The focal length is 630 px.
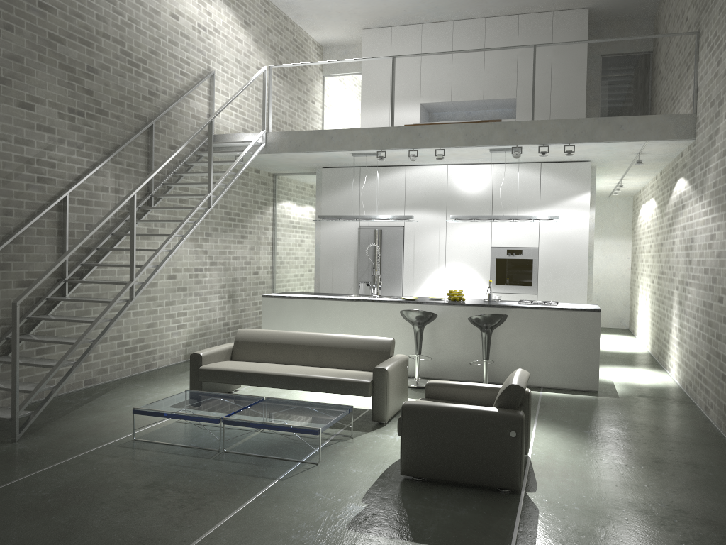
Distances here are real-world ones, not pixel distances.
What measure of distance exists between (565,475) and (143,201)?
19.1 feet

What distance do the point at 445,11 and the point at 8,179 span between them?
8246 mm

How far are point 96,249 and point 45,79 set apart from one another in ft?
6.04

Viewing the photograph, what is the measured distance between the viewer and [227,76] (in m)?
9.80

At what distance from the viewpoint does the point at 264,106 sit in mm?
9045

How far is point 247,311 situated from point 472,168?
14.4 feet

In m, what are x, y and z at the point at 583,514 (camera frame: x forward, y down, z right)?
(3.86, 1.48, 1.35)

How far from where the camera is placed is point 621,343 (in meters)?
11.8

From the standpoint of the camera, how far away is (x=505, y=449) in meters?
4.15

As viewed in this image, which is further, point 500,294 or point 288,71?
point 288,71

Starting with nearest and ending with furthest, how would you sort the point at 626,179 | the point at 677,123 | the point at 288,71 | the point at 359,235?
the point at 677,123
the point at 359,235
the point at 626,179
the point at 288,71

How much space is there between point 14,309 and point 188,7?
545 cm

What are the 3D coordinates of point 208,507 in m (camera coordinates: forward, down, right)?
(3.84, 1.44, -0.94)

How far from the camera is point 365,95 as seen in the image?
1239 centimetres

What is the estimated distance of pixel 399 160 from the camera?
948 centimetres

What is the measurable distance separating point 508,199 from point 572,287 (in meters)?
1.60

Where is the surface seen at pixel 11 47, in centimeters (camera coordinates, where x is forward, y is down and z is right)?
(600, -214, -335)

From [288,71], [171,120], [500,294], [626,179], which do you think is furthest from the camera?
[288,71]

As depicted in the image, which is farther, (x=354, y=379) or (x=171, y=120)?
(x=171, y=120)

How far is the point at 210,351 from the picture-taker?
256 inches

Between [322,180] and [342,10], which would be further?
[342,10]

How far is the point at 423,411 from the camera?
4.32 m

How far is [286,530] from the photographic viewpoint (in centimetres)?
355
